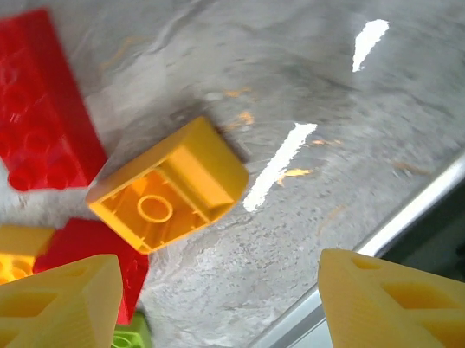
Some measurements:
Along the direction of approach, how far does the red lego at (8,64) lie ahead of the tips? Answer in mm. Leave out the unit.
37
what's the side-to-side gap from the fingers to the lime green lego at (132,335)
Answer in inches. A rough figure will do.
left 2
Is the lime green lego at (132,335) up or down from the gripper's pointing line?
down
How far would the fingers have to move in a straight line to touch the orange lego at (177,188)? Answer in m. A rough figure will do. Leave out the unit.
0.03
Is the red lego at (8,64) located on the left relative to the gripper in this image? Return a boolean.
true
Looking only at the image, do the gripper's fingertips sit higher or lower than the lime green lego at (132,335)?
higher
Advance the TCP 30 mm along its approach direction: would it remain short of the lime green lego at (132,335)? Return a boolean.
true
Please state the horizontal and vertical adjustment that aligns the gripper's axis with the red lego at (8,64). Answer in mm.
left 66, up 49
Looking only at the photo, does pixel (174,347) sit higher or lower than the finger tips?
lower
